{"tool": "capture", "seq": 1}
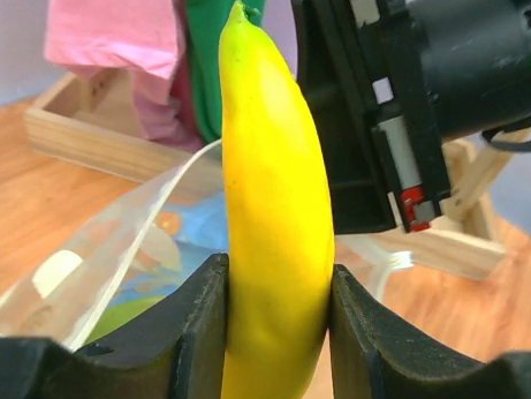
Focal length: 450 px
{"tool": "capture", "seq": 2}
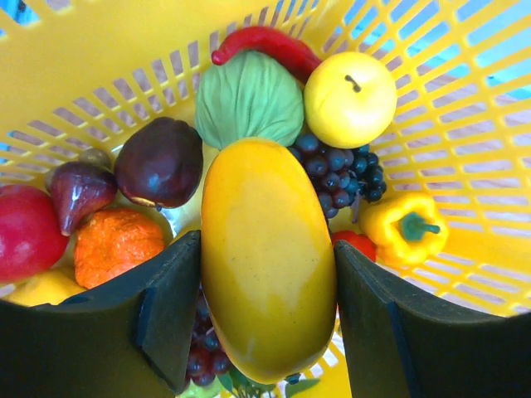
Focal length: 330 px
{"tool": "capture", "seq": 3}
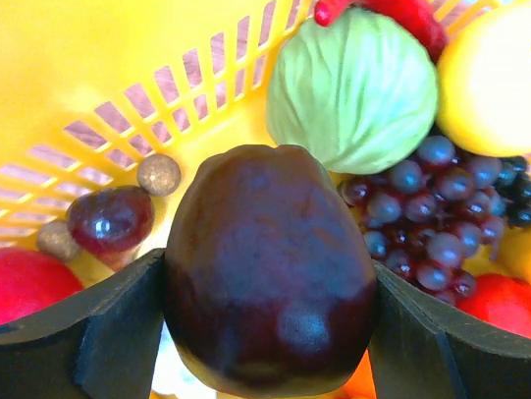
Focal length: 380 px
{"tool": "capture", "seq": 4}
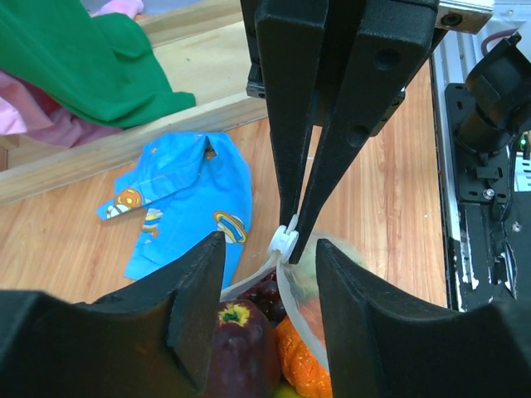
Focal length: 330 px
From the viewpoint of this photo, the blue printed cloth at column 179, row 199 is 44.2 centimeters away.
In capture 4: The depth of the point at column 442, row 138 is 46.4 centimeters.
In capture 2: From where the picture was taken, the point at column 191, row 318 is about 12.6 centimeters away.
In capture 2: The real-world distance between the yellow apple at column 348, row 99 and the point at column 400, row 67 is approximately 5.7 centimeters.
